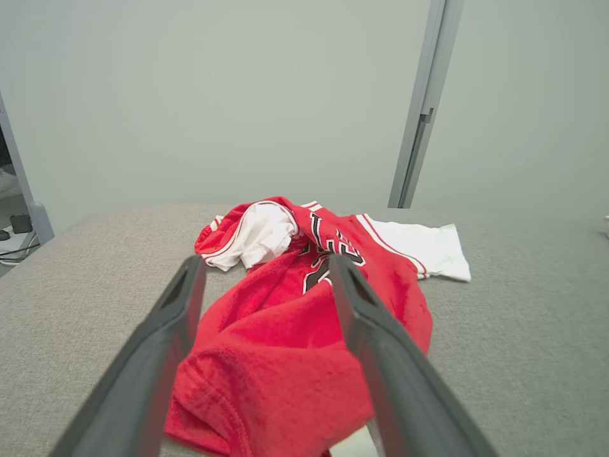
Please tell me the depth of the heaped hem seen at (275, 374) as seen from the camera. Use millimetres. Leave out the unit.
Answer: 171
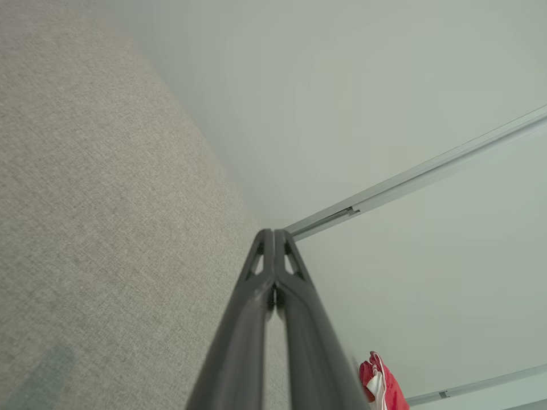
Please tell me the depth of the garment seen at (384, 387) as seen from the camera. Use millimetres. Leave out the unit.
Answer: 509
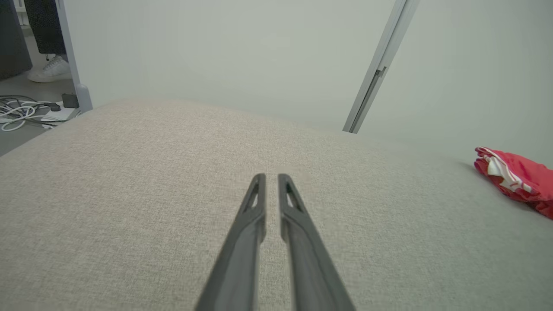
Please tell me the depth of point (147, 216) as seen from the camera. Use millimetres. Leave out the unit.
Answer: 199
